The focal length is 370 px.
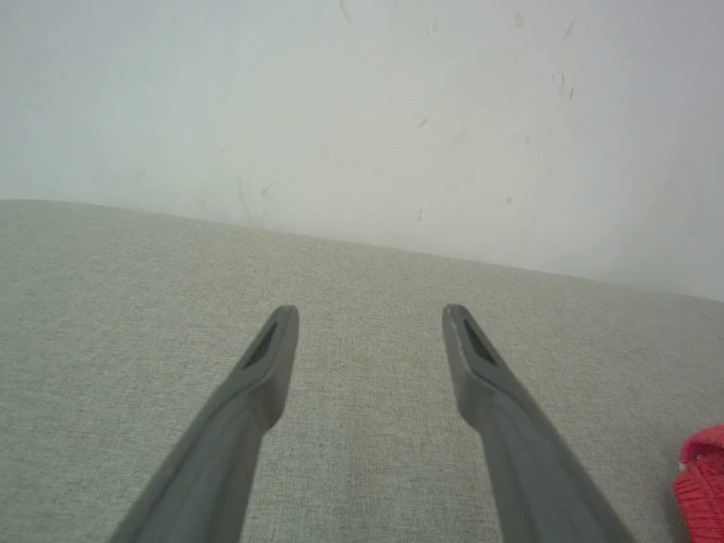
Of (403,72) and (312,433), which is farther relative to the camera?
(403,72)

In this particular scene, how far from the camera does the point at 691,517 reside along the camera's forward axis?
174 millimetres

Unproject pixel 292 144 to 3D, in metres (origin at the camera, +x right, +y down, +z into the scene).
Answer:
(-0.096, -0.174, 0.511)

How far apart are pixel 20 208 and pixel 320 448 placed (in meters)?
0.433

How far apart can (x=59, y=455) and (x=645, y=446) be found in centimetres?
33.6

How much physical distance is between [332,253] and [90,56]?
0.399 metres

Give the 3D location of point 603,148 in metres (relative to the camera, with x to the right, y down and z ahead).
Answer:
(0.337, -0.171, 0.491)

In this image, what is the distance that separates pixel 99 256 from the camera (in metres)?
0.330

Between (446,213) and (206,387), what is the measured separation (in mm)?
428

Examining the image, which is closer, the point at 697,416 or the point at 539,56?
the point at 697,416

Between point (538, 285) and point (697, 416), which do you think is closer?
point (697, 416)

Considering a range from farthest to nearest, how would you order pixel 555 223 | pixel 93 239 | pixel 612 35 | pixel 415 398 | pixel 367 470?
pixel 555 223, pixel 612 35, pixel 93 239, pixel 415 398, pixel 367 470

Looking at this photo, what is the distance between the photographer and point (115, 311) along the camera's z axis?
273mm

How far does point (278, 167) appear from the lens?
20.93 inches

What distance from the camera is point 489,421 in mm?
73

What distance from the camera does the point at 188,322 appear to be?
0.272m

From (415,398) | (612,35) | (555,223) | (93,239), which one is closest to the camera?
(415,398)

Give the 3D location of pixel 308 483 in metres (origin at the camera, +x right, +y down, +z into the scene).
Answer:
(-0.027, 0.106, 0.189)

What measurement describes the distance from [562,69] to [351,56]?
26.2 cm

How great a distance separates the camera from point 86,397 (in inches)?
8.36

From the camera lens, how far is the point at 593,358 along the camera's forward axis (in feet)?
0.978

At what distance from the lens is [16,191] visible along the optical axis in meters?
0.570

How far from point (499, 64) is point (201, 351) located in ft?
1.484
